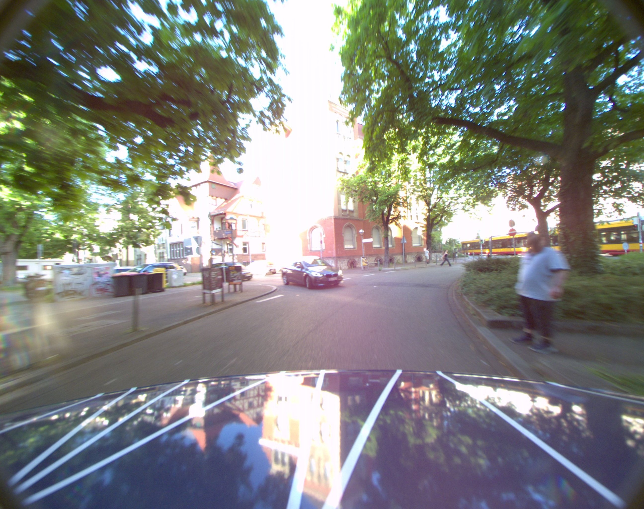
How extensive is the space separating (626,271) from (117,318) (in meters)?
14.7

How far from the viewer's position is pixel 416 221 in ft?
95.1

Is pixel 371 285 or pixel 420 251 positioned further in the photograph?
pixel 420 251

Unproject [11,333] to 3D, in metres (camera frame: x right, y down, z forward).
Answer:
(-7.86, 1.91, 5.69)

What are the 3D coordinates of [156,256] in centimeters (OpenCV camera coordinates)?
(-3031, -14, 4103)

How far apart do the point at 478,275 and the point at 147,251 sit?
5068 cm

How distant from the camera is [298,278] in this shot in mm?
11554

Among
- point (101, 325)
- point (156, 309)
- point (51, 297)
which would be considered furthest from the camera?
point (51, 297)

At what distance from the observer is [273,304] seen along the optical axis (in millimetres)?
8330

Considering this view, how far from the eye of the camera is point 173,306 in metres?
8.46

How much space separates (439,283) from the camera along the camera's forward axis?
11289mm

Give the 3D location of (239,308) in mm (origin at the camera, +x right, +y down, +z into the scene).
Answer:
(-2985, 1827, 8070)

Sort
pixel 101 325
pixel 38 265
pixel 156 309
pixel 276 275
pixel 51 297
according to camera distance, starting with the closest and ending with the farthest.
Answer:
pixel 101 325 < pixel 156 309 < pixel 51 297 < pixel 276 275 < pixel 38 265

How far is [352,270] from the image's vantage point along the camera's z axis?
73.7 ft

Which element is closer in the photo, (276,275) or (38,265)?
(276,275)

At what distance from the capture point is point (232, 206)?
112 ft

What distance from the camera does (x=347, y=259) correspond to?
2302 centimetres

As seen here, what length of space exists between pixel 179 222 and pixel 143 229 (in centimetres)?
1548

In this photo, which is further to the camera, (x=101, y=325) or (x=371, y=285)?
(x=371, y=285)

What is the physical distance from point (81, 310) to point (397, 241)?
2698 centimetres

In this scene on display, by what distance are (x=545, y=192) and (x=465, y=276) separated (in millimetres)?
8393

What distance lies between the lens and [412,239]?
28631mm

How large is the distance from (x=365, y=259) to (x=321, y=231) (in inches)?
222
